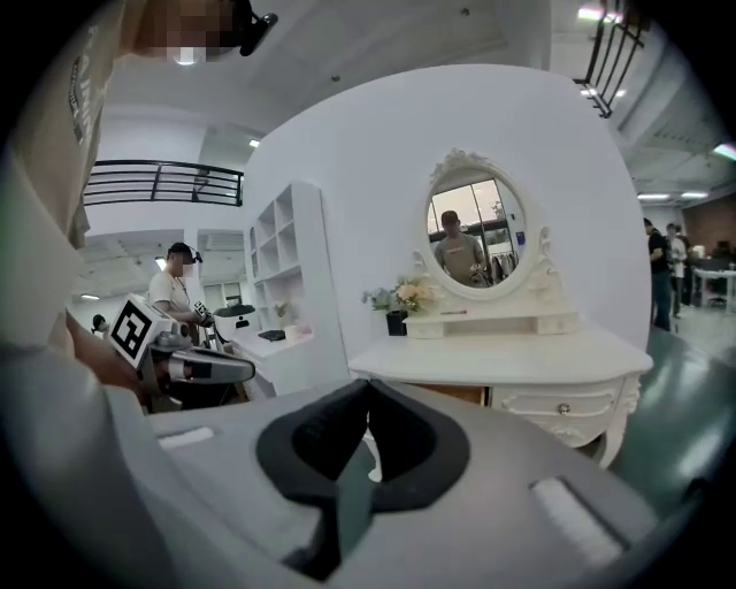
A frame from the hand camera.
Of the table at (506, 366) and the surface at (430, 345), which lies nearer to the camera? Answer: the table at (506, 366)
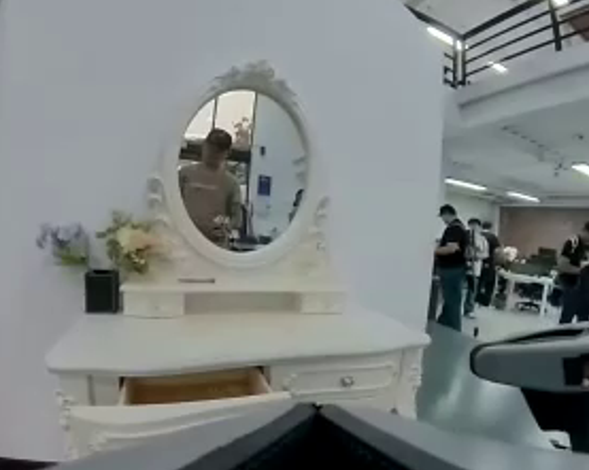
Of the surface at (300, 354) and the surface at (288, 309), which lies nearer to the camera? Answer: the surface at (300, 354)
